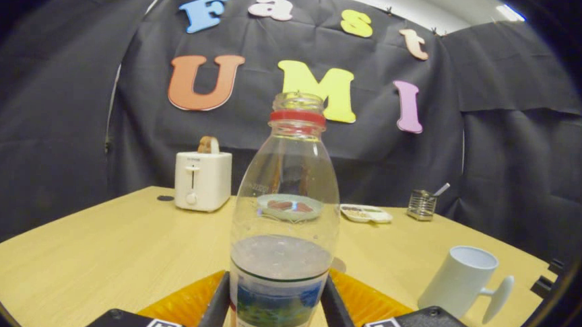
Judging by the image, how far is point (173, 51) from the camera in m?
0.768

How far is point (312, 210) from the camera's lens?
4.11 inches

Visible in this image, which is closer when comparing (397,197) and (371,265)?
(371,265)

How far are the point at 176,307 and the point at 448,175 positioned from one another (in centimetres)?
129.9

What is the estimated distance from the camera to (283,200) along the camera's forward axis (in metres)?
0.103

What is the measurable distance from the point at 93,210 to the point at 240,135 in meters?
0.574

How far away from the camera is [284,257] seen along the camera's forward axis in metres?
0.098

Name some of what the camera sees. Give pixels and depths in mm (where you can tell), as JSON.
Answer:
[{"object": "tabletop", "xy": [119, 253], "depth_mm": 236}, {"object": "white cup", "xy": [463, 281]}, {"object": "little metal holder", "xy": [422, 204], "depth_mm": 645}, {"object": "orange coaster", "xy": [187, 305], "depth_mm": 83}, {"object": "small plate", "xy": [366, 212], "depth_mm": 632}, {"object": "bottle", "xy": [283, 253], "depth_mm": 99}]

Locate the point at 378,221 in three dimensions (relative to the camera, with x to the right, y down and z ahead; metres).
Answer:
(0.248, 0.180, 0.566)

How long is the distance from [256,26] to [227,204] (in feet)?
3.035

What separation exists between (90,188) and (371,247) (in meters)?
0.933

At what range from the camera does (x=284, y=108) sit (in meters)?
0.117

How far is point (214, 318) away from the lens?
0.081 meters

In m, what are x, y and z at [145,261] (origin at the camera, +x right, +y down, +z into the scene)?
(-0.211, 0.157, 0.238)

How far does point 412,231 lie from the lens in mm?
507

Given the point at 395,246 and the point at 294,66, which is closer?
the point at 395,246

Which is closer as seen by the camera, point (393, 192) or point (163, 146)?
point (163, 146)

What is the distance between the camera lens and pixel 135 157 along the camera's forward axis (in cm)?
72.1
